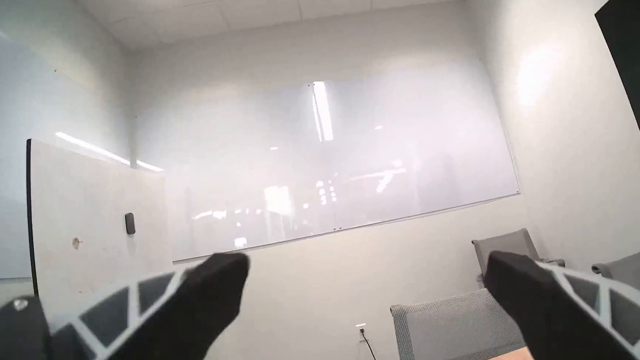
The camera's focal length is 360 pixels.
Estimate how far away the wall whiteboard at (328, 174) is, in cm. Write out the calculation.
Physical size ~ 120.9 cm
Endpoints: (312, 84), (338, 229)
Apparent size = sqrt((338 - 312)**2 + (229 - 84)**2) = 147 px
Depth = focal length * physical size / apparent size = 360 * 120.9 / 147 = 296.1 cm
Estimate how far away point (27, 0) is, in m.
1.65
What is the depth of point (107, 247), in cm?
178.6
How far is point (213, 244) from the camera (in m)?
2.67
